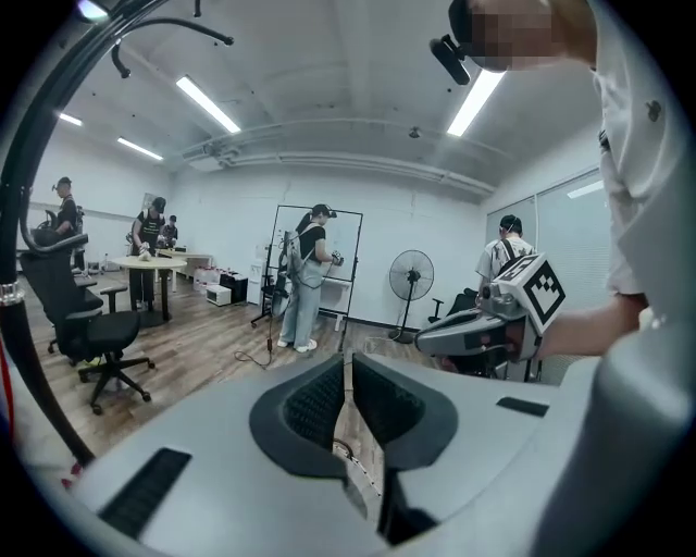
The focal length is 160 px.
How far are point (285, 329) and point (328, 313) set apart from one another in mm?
1323

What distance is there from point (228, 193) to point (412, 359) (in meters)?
4.720

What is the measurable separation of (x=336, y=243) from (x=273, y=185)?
2147 millimetres

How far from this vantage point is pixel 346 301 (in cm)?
255.9

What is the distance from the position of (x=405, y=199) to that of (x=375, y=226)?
30.79 inches

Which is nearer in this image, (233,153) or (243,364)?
(243,364)

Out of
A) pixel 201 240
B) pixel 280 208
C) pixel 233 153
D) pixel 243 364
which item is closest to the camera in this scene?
pixel 243 364

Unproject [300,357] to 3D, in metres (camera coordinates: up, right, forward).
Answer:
(-0.840, -0.477, 1.592)

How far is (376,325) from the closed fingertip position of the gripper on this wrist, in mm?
3003

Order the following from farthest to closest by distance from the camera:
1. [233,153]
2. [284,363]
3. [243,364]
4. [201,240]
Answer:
[201,240]
[233,153]
[284,363]
[243,364]

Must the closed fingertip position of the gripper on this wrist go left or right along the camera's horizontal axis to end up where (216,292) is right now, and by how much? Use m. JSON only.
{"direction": "left", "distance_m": 2.144}

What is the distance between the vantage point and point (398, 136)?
2.263 metres

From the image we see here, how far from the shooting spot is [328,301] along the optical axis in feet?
8.615

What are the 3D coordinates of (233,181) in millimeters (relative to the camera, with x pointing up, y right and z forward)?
(2193, -2579, 3017)

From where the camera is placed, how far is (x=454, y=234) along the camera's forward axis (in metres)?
2.728

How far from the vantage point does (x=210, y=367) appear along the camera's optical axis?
1.070m

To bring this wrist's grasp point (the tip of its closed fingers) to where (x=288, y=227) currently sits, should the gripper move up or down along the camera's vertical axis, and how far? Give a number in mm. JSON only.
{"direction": "up", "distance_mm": 723}

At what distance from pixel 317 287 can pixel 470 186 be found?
302.1 cm

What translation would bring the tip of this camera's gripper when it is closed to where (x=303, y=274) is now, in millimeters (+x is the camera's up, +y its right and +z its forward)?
(77, -423, 1475)

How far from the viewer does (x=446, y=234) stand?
274.4 centimetres

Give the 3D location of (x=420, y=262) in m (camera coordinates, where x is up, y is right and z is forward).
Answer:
(0.231, 1.186, 2.514)

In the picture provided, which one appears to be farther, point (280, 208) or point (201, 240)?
point (201, 240)

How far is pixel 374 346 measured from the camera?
2.131 meters

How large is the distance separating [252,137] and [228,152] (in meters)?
0.597

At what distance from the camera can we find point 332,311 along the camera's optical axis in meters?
2.138

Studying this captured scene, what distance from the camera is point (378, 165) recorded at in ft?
7.777

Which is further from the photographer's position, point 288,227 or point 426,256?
point 426,256
